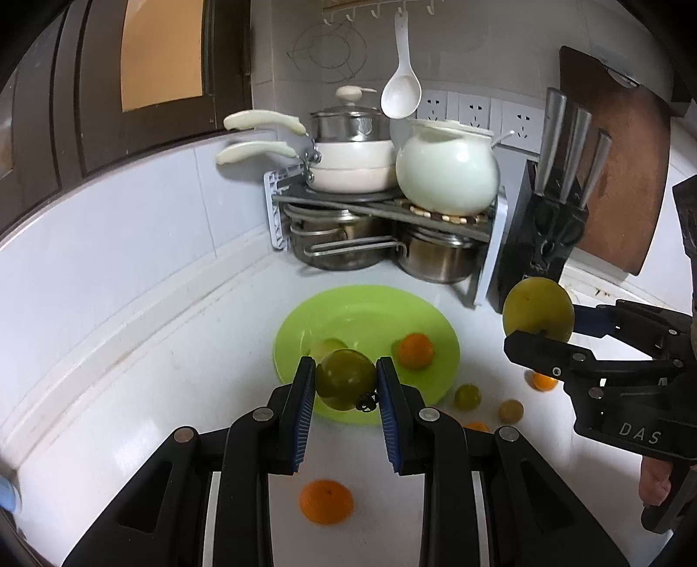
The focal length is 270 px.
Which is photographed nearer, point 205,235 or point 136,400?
point 136,400

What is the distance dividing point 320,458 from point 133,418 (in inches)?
9.29

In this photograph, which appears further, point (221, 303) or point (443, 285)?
point (443, 285)

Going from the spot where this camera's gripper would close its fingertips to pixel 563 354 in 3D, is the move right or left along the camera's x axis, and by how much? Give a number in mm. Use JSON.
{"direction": "right", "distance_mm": 104}

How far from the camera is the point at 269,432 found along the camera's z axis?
0.070m

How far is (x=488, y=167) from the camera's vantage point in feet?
0.931

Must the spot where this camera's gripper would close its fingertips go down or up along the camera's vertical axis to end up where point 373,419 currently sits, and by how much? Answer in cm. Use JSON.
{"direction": "down", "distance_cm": 8.1}

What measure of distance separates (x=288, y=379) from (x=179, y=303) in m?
0.248

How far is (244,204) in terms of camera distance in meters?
0.454

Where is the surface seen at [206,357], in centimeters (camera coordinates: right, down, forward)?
(-18.4, 8.1, 31.5)

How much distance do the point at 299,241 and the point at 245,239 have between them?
109 mm

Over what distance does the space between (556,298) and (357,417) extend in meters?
0.196

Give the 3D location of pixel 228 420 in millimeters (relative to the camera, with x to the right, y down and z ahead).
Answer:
(-124, 132, 245)

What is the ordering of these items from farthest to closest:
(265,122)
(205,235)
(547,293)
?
1. (205,235)
2. (265,122)
3. (547,293)

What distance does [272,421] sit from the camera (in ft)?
0.235

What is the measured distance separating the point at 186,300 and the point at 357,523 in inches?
15.71

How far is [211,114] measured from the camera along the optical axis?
1.216 ft

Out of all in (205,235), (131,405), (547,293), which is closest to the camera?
(547,293)

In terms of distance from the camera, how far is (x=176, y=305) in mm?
374

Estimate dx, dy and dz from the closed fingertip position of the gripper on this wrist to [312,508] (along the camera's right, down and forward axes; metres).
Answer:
(-0.025, 0.124, 0.023)

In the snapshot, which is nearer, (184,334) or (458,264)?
(184,334)

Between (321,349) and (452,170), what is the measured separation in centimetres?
26.2

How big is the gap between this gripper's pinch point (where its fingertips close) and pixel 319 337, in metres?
0.213

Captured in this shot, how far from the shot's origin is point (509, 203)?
0.442 meters

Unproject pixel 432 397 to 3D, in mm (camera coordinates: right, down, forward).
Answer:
(89, 103, 250)

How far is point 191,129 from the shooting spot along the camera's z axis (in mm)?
351

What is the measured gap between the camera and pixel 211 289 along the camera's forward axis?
42.9 cm
